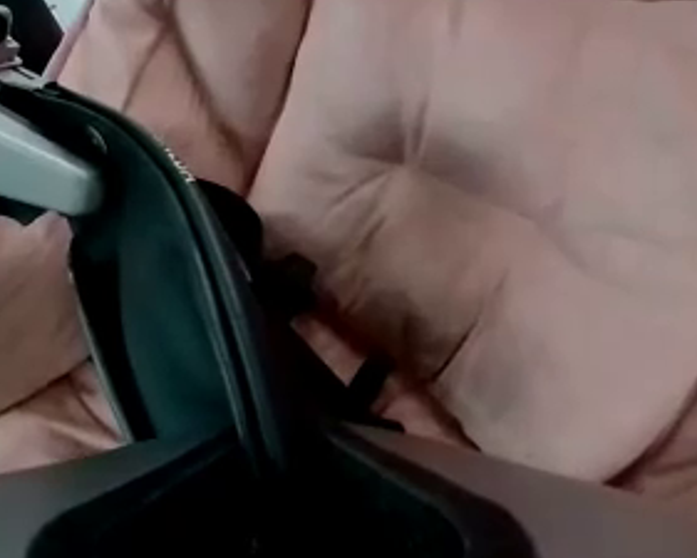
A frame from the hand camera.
What depth does the camera see the surface at <462, 31> at? The camera's distance to the surface at <462, 31> comes out to 21.4 cm.
Please report how much more distance separates the camera from the pink armchair at pixel <611, 100> than from the surface at <112, 187>. How much farther the pink armchair at pixel <611, 100> is than the surface at <112, 187> from the camera: 3.0 cm.
does the surface at <60, 162> sit further than 9.4 cm away from the lens yes
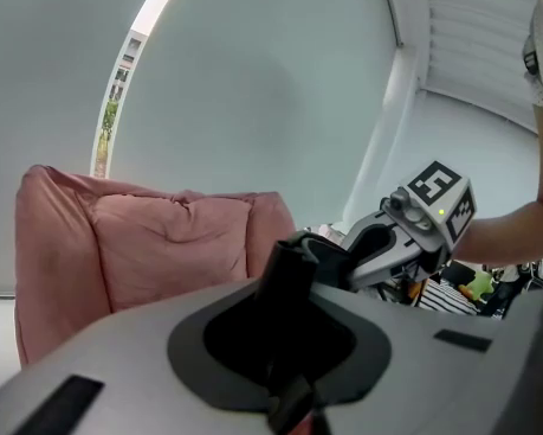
What depth does the camera see the black strap at pixel <291, 287> at? The camera's distance to the black strap at pixel <291, 287> comes out to 8.7 cm.
Please report how much more distance separates the camera from the surface at <191, 109> than from the surface at <116, 272>. How much farther the surface at <191, 109> is than the surface at <116, 272> from the camera: 11.6 cm.
does the surface at <356, 114> sit further than 240 cm away from the lens no
